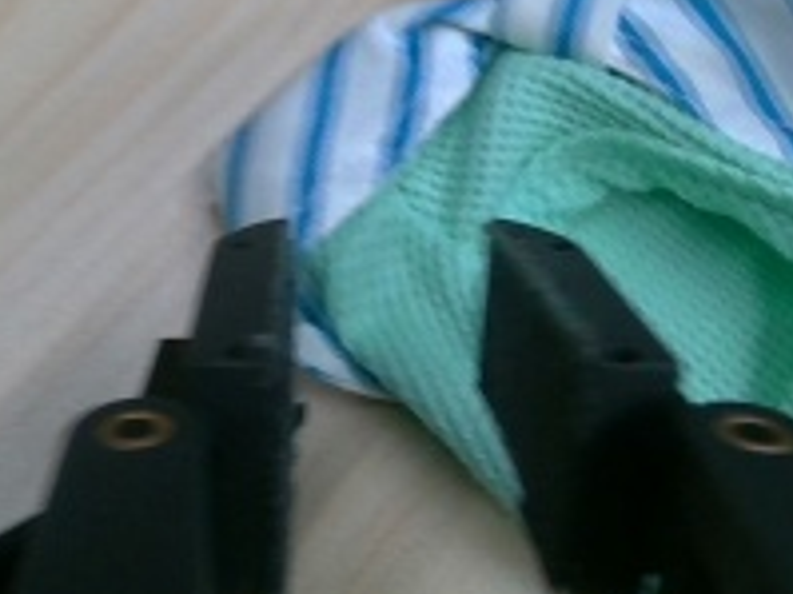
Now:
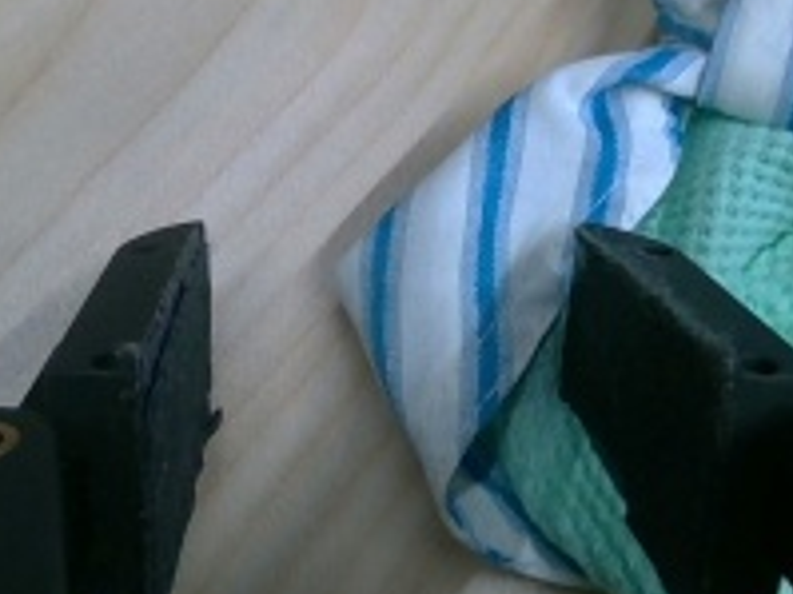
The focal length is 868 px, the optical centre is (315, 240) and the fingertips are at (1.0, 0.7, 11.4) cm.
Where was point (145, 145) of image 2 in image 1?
[68, 85]
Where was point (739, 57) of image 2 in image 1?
[518, 1]
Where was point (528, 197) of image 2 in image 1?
[350, 106]
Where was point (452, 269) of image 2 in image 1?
[286, 160]
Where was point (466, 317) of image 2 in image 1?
[293, 193]
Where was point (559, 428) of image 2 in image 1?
[369, 280]
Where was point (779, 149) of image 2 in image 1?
[543, 71]
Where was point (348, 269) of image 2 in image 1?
[217, 168]
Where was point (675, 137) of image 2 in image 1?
[474, 63]
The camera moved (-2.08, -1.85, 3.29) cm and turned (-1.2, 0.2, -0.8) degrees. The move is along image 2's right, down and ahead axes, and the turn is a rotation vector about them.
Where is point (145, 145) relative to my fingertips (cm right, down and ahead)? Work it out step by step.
Same point in image 1: (68, 85)
Lens distortion: small
Without the rotation = (68, 85) rotated by (1.2, -0.2, 0.8) degrees = (66, 63)
Disparity in y = 63 − 145 = -82 px
Pixels from centre = 63 − 240 = -177 px
Depth = (focal length × move down − pixels from centre × move ahead) ÷ disparity = (868 × (-1.85) − (-177) × 3.29) ÷ (-82) = (-1605.8 − (-582.33)) ÷ (-82) = -1023.47 ÷ (-82) = 12.5 cm
Right of the camera = (x − centre x) × depth ÷ focal length = (145 − 315) × 12.5 ÷ 868 = -2.4 cm
Down from the camera = (y − centre y) × depth ÷ focal length = (145 − 240) × 12.5 ÷ 868 = -1.4 cm
Offset = (right, down, depth) − fingertips = (-2.4, -1.4, 12.5) − (1.0, 0.7, 11.4) = (-3.4, -2.1, 1.1) cm
Between the fingers? no
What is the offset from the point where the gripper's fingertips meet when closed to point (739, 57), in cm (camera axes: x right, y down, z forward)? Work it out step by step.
Same point in image 1: (518, 1)
Lens distortion: small
Without the rotation = (518, 1) rotated by (1.2, -0.2, 0.8) degrees = (519, -16)
Disparity in x = 519 − 739 = -220 px
Pixels from centre = 519 − 315 = 204 px
Depth = (focal length × move right − pixels from centre × move ahead) ÷ disparity = (868 × (-2.08) − 204 × 3.29) ÷ (-220) = (-1805.44 − 671.16) ÷ (-220) = -2476.6 ÷ (-220) = 11.3 cm
Right of the camera = (x − centre x) × depth ÷ focal length = (739 − 315) × 11.3 ÷ 868 = 5.5 cm
Down from the camera = (y − centre y) × depth ÷ focal length = (57 − 240) × 11.3 ÷ 868 = -2.4 cm
Offset = (right, down, depth) − fingertips = (5.5, -2.4, 11.3) − (1.0, 0.7, 11.4) = (4.5, -3.1, -0.1) cm
Between the fingers? no
